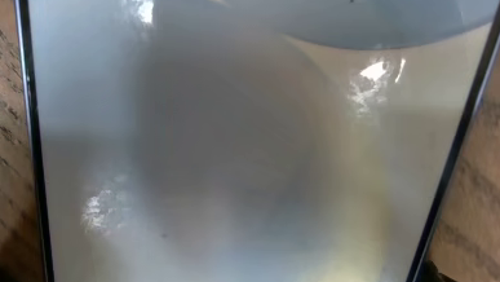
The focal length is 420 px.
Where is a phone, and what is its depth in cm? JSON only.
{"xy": [259, 43], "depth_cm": 7.4}
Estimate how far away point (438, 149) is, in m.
0.083
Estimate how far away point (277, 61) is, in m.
0.075
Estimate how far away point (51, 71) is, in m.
0.076
